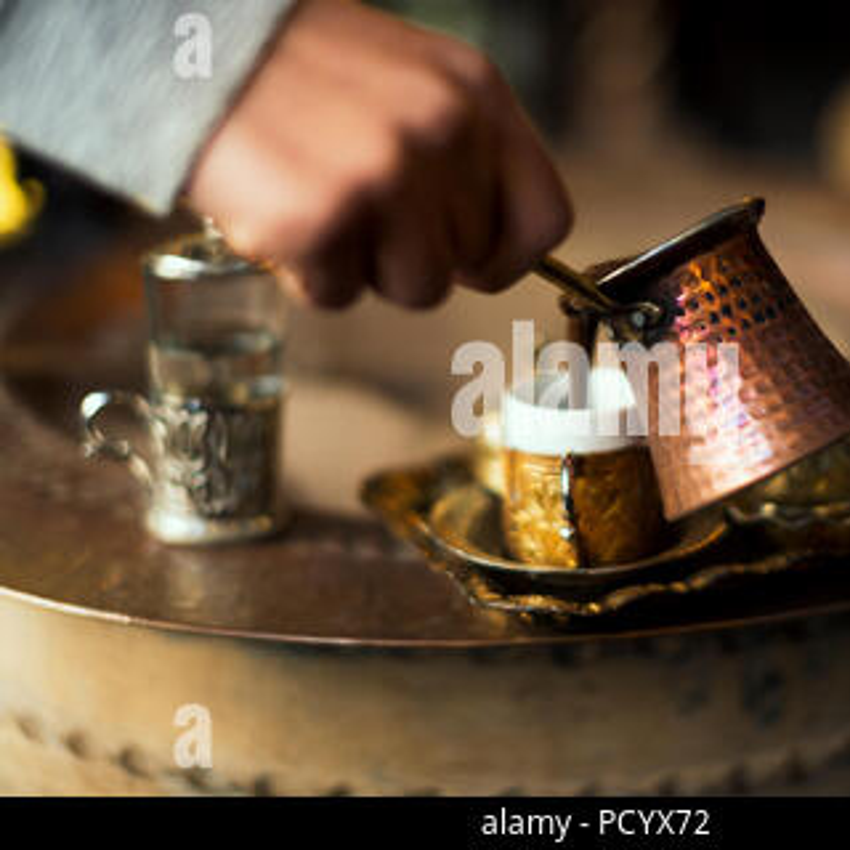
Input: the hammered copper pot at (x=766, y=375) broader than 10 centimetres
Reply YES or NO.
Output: NO.
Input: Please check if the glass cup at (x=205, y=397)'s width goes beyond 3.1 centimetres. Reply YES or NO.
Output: YES.
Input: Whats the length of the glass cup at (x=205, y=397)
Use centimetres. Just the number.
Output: 10.2
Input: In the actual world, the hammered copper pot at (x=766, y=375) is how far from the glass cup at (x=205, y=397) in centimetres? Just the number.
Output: 19.2
